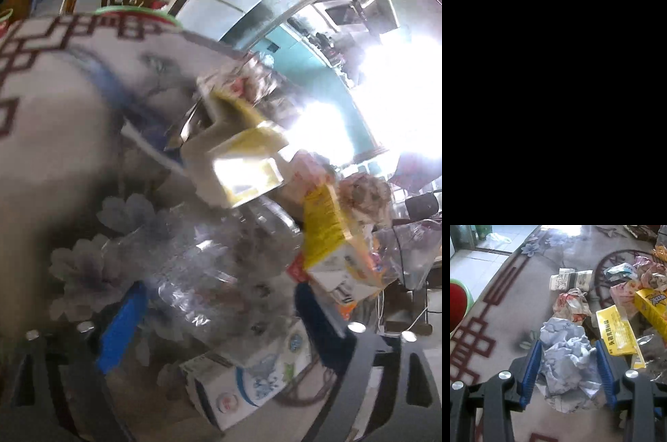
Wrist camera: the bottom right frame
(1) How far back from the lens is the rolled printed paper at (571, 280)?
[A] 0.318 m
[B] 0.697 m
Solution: [A] 0.318 m
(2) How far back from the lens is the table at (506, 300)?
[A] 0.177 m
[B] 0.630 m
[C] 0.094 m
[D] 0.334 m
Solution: [D] 0.334 m
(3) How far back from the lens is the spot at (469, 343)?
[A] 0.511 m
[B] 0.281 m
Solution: [B] 0.281 m
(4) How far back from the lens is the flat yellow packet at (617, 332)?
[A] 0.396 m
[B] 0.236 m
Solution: [B] 0.236 m
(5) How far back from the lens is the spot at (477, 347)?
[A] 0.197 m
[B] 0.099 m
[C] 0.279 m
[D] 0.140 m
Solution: [C] 0.279 m
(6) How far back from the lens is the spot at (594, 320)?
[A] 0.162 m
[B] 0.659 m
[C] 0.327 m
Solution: [C] 0.327 m
